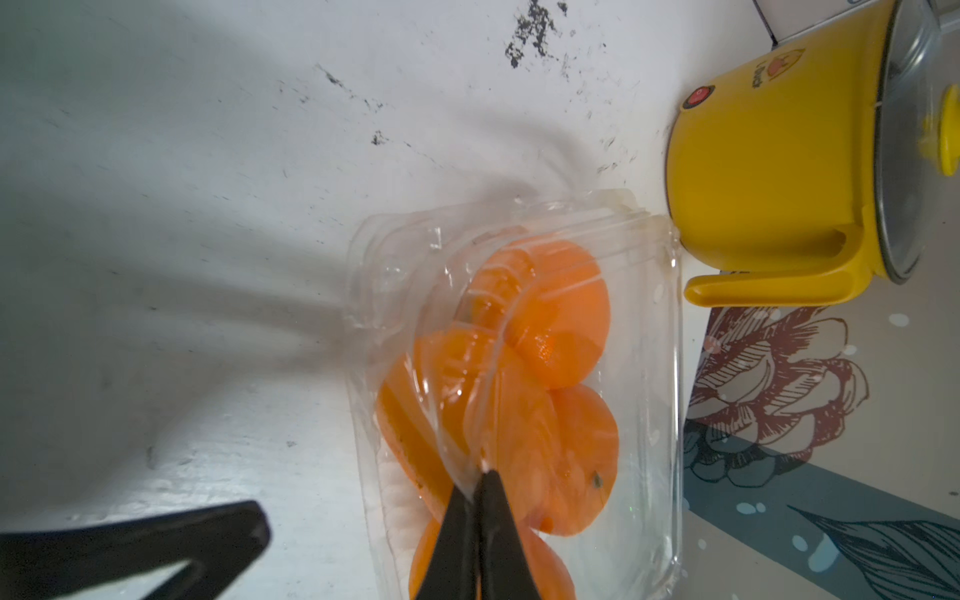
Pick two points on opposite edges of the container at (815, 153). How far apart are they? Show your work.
Real size ≈ 16.9 cm
Edges: (793, 38), (841, 302)
Size in the image = √((841 − 793)² + (302 − 38)²) = 268 px
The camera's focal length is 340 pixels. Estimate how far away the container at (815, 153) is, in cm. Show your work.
Distance from the camera = focal length × real size ÷ size in the image = 340 × 16.9 ÷ 268 = 21.4 cm
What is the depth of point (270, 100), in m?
0.139
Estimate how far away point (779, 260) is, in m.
0.235
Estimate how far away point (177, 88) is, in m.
0.124
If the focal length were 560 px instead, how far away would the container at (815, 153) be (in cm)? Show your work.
Distance from the camera = focal length × real size ÷ size in the image = 560 × 16.9 ÷ 268 = 35.3 cm
